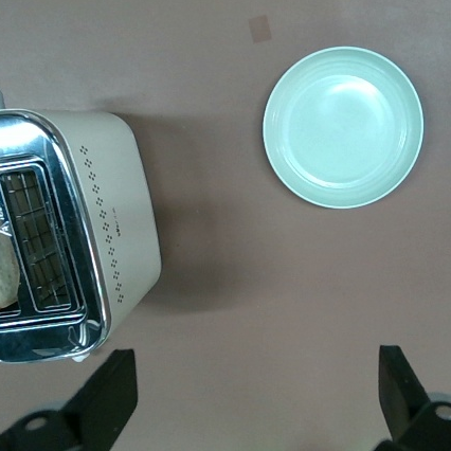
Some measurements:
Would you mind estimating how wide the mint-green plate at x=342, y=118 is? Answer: 19.8 centimetres
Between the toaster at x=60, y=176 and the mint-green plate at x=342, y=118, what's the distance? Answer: 32.6 centimetres
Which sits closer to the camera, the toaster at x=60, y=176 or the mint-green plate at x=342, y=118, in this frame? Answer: the toaster
